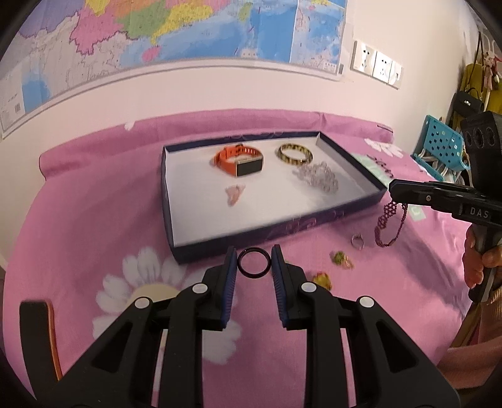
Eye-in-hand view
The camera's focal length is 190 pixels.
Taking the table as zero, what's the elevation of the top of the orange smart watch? The top of the orange smart watch is 2.2 cm above the table.
